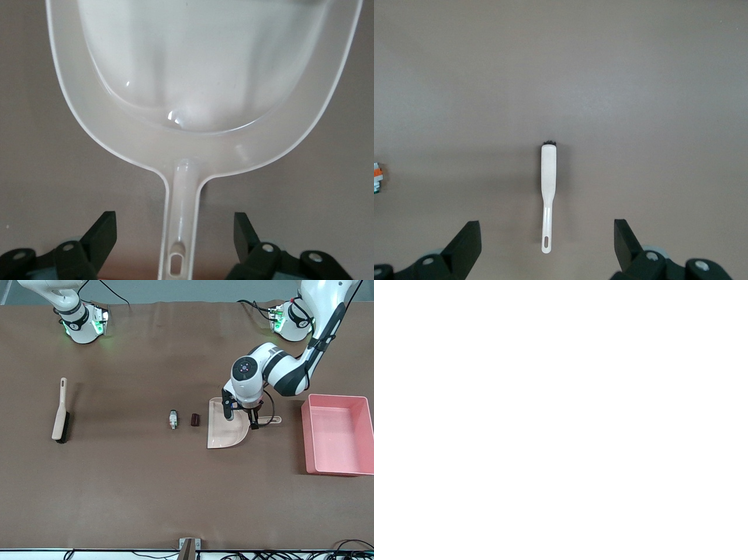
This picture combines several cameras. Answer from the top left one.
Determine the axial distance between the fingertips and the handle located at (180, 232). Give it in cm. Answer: approximately 3.9 centimeters
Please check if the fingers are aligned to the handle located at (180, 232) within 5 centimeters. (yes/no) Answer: yes
